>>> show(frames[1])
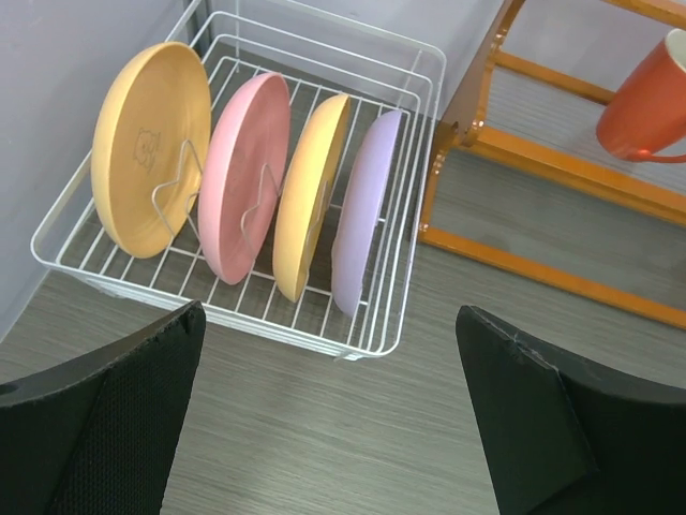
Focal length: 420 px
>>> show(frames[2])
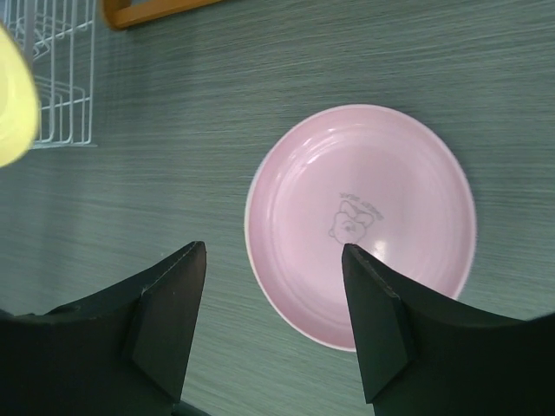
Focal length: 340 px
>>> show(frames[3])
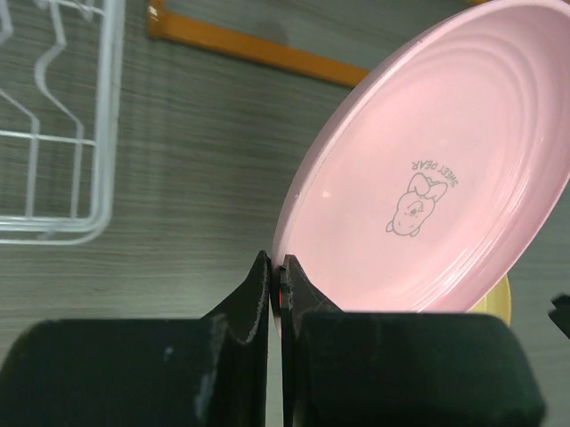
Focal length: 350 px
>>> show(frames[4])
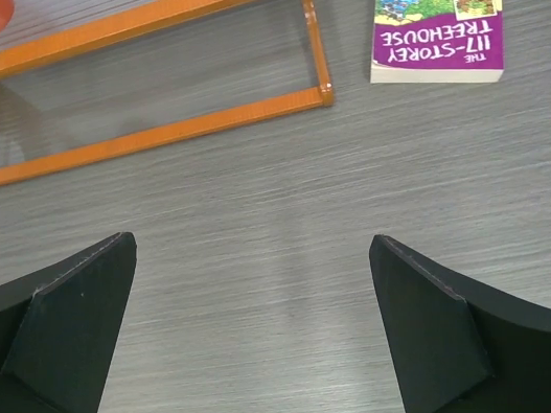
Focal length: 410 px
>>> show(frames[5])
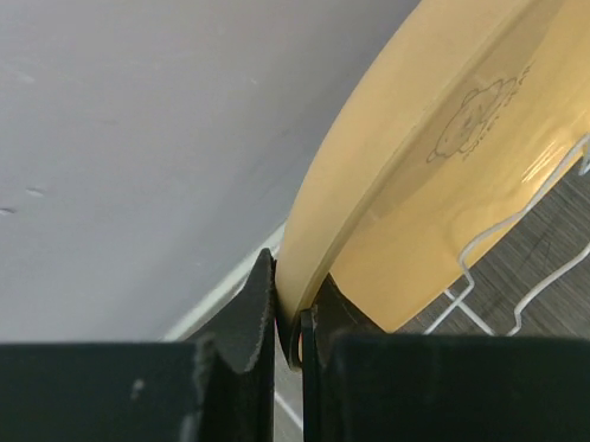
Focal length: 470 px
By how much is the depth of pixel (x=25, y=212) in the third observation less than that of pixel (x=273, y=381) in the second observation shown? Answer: 8.2cm
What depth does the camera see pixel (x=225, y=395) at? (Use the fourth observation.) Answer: 39.9cm
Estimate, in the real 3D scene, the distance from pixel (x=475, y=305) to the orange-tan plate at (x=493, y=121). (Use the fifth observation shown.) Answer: 14.1cm
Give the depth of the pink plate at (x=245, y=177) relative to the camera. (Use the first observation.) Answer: 41.1cm
